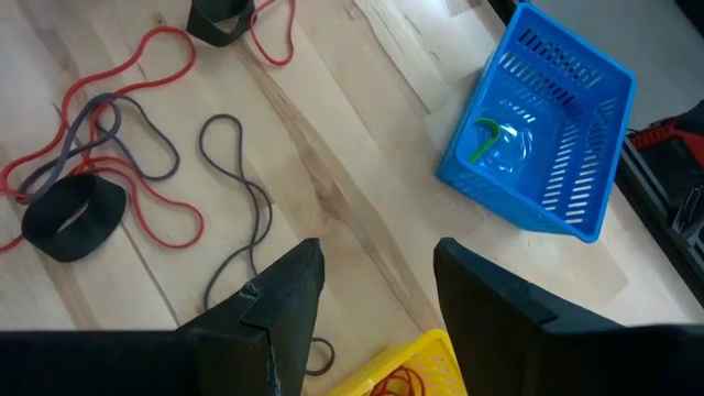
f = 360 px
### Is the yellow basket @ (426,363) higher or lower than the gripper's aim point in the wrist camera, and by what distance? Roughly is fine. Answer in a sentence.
Seen from the wrist camera, the yellow basket @ (426,363) sits off the gripper axis vertically, at 11 cm down.

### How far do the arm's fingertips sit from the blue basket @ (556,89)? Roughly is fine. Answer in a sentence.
The distance separating the blue basket @ (556,89) from the fingertips is 28 cm.

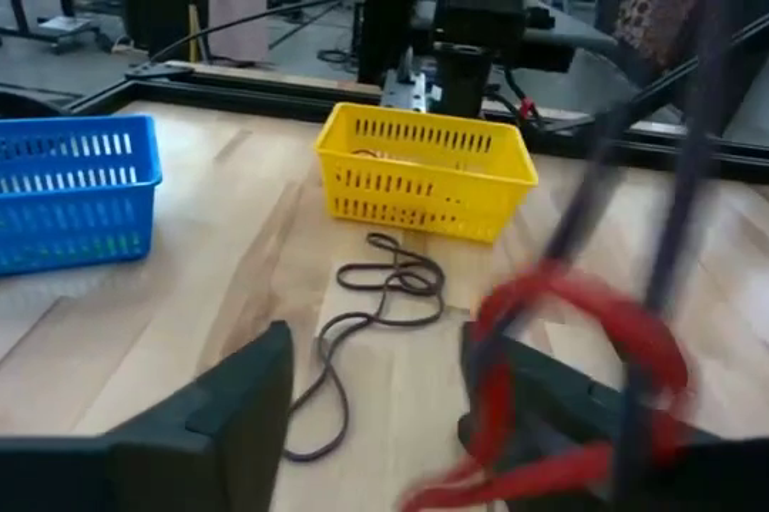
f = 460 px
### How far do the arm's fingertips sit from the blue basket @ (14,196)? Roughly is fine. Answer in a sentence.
The distance separating the blue basket @ (14,196) from the fingertips is 22 cm.

